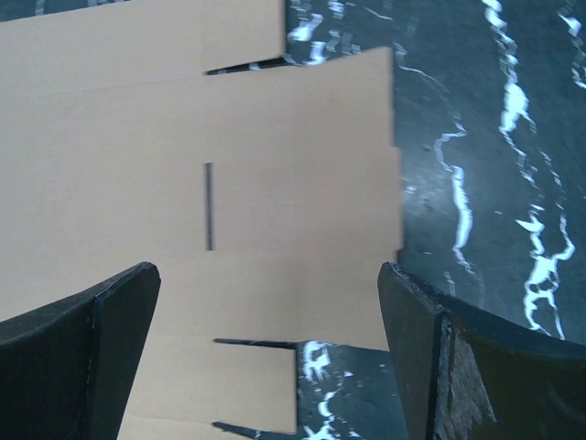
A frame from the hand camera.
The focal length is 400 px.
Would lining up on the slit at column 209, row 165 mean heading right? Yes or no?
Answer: no
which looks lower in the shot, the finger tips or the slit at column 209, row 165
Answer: the finger tips
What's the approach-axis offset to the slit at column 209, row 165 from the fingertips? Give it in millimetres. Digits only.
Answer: 124
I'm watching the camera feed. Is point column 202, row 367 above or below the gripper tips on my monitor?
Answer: below
